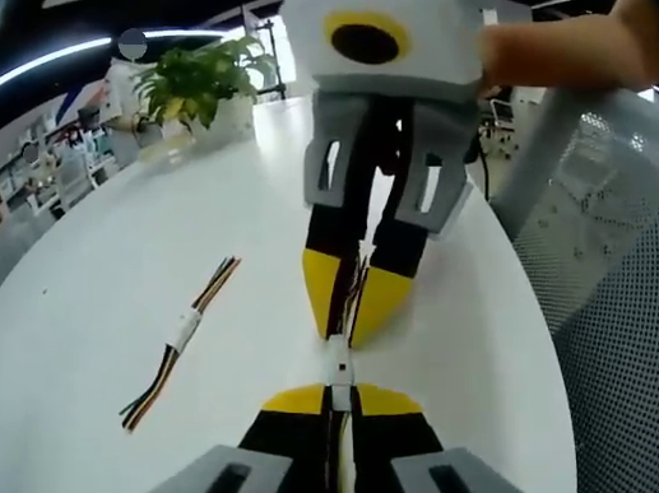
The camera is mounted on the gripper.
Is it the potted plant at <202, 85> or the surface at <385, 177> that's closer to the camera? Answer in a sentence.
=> In the comparison between the potted plant at <202, 85> and the surface at <385, 177>, the closer to the camera is the surface at <385, 177>.
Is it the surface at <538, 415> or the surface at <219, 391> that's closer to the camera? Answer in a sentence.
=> In the comparison between the surface at <538, 415> and the surface at <219, 391>, the closer to the camera is the surface at <538, 415>.
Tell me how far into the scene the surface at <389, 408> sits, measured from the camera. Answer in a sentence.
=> Judging by eye, the surface at <389, 408> is 3.1 in from the camera.
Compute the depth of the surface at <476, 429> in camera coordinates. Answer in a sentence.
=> Measured from the camera, the surface at <476, 429> is 3.6 in away.
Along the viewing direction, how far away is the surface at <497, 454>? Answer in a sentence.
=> The range from the camera to the surface at <497, 454> is 3.0 in.
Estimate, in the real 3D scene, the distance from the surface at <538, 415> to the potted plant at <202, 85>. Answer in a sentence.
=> A straight line from the surface at <538, 415> to the potted plant at <202, 85> would be 30.6 in long.
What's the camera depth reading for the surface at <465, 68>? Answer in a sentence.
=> Looking through the camera, the surface at <465, 68> is about 2.9 in away.
